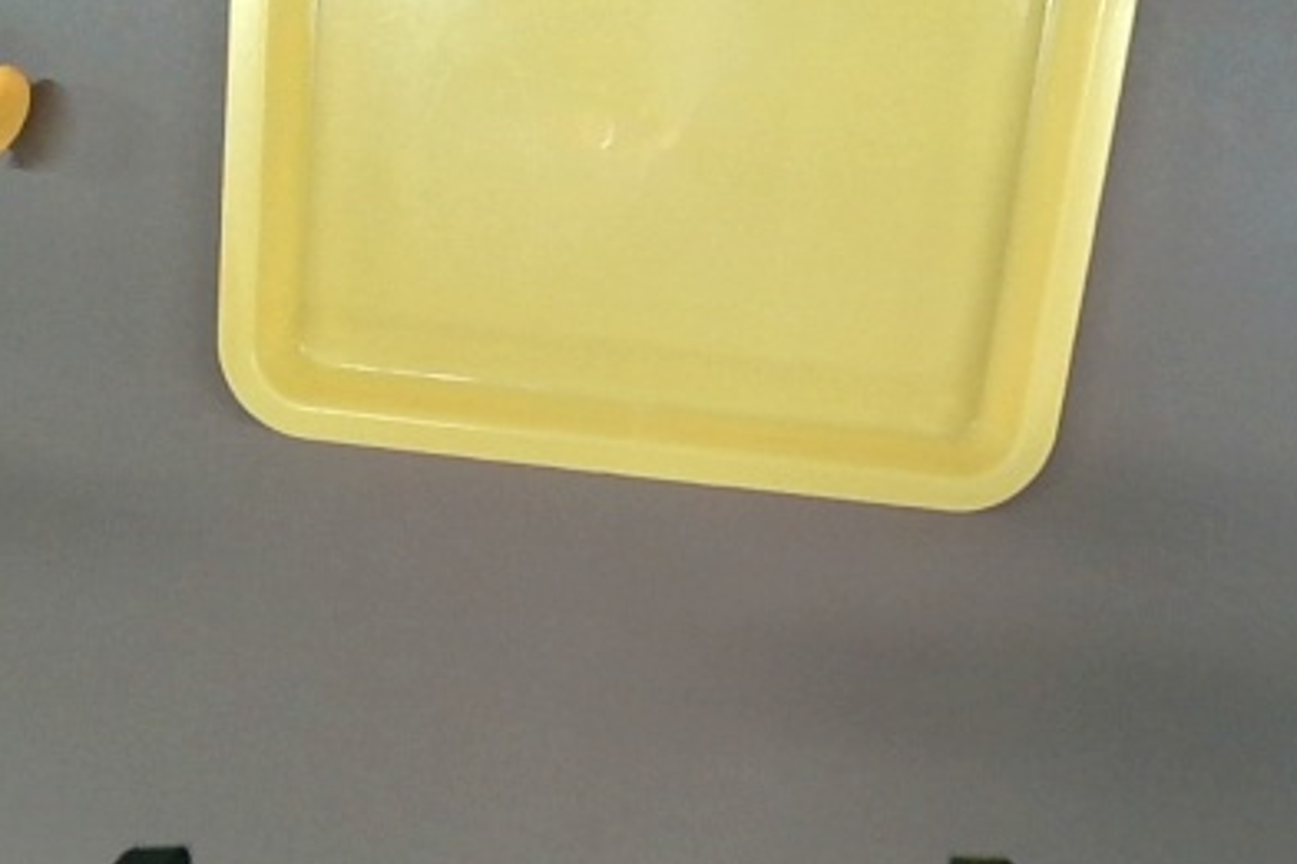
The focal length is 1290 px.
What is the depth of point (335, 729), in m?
0.57
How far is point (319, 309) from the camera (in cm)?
52.7
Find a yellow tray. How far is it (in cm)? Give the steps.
Position in the image: (670, 130)
Endpoints: (232, 69), (1104, 166)
Apparent size = sqrt((1104 - 232)**2 + (166 - 69)**2) = 877 px
True size ~ 33.4 cm
Distance = focal length * true size / apparent size = 1290 * 33.4 / 877 = 49.1 cm
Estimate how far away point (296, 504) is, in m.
0.55
